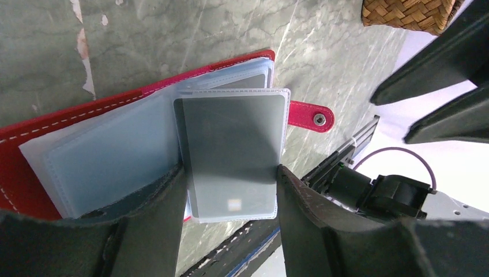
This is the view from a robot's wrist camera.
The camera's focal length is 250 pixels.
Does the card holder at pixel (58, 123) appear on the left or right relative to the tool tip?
Left
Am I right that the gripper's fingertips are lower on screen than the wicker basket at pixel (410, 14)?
Yes
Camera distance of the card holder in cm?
9.1cm
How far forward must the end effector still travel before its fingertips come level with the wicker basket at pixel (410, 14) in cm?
16.7cm
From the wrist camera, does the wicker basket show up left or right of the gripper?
Right
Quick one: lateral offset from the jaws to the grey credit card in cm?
Left by 0.1cm
